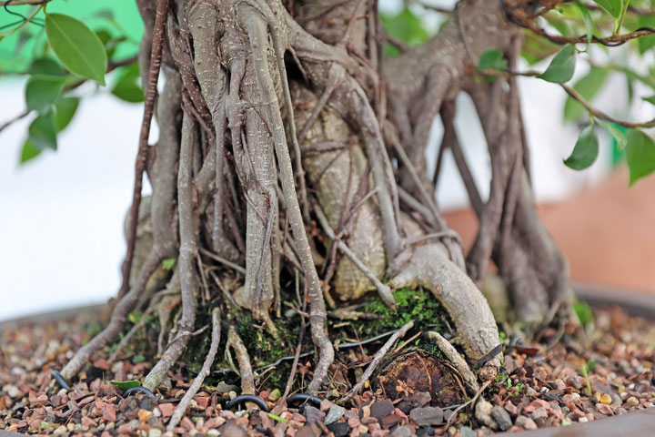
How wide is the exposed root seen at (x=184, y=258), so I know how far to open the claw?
0.3 inches

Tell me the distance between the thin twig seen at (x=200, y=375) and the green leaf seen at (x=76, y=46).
6.9 inches

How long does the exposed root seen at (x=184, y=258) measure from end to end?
5.7 inches

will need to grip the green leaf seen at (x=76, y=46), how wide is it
0.9 inches

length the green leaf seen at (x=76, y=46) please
1.8 inches

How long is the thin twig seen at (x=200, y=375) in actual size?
2.5 inches

